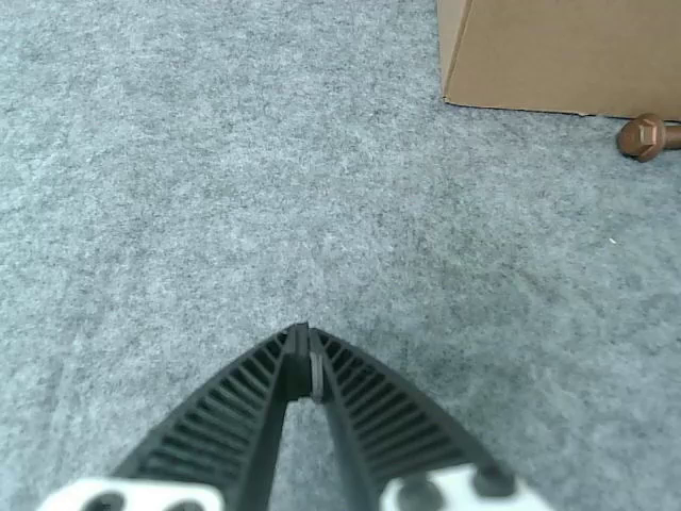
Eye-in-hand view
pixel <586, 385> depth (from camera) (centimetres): 17.2
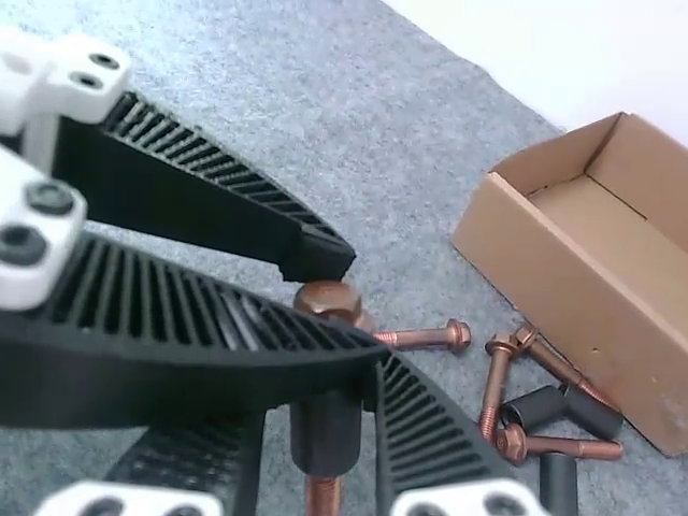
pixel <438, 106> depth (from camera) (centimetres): 46.9
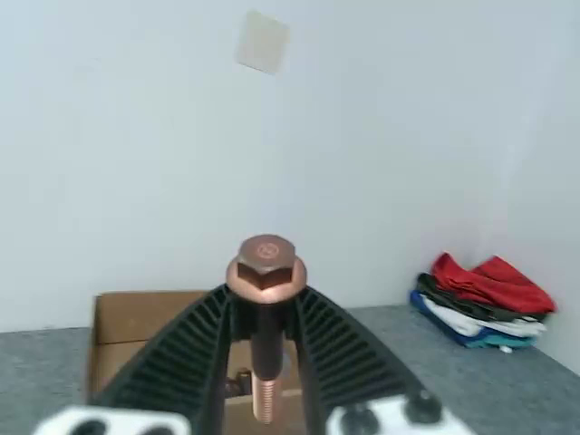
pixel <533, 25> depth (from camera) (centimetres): 67.7
